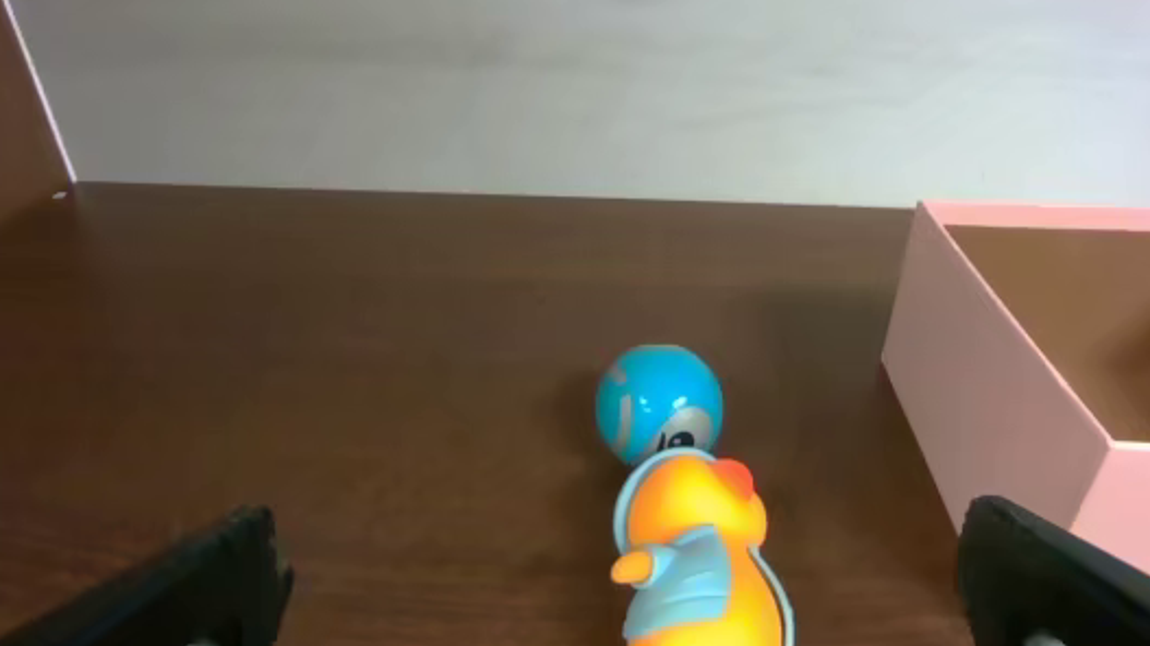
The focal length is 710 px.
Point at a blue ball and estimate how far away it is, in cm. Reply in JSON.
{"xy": [657, 391], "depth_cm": 31.4}
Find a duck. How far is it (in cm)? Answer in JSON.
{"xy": [710, 620], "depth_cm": 22.2}
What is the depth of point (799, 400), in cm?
39.3
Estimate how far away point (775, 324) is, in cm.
45.9
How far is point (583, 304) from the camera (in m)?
0.479
